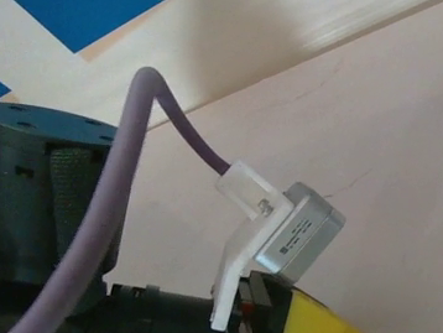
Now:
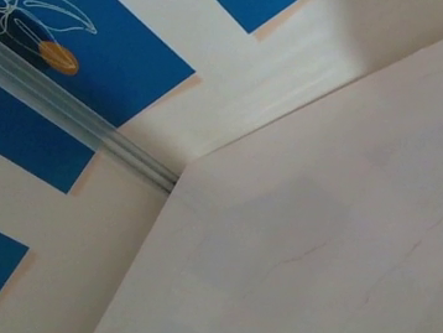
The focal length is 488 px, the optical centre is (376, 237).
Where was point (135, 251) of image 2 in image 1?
out of view
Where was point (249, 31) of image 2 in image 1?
[75, 51]
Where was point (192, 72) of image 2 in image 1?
[8, 90]
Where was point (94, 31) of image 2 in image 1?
out of view
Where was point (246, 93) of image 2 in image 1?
hidden
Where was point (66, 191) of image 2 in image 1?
out of view
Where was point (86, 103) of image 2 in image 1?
out of view
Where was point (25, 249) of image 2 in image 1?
out of view
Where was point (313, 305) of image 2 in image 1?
out of view
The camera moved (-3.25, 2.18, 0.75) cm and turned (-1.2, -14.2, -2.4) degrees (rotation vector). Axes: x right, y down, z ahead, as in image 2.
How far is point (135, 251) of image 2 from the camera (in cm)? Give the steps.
Same point in image 1: out of view, so can't triangulate
Estimated depth: about 88.1 cm
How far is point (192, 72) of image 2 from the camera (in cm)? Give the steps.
Same point in image 1: (8, 90)
Lens distortion: too large to triangulate
Estimated depth: about 72.8 cm
